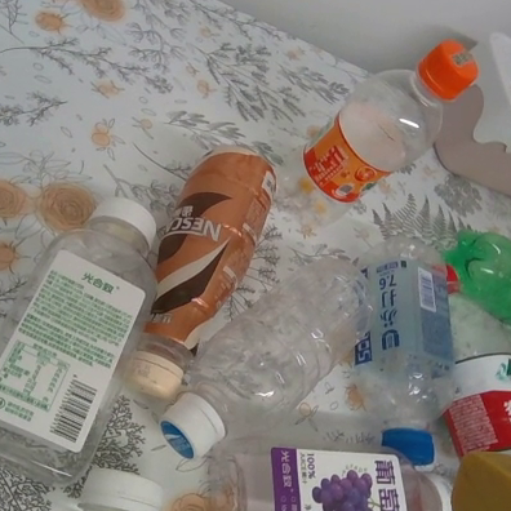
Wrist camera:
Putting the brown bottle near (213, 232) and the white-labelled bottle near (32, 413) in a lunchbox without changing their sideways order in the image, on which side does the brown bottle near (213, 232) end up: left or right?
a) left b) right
b)

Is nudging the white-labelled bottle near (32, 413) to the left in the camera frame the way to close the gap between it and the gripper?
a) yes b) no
b)

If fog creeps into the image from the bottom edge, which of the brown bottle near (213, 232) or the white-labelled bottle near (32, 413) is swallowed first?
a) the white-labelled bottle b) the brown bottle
a)

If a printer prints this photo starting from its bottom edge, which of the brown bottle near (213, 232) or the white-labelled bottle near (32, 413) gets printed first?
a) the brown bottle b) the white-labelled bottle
b)

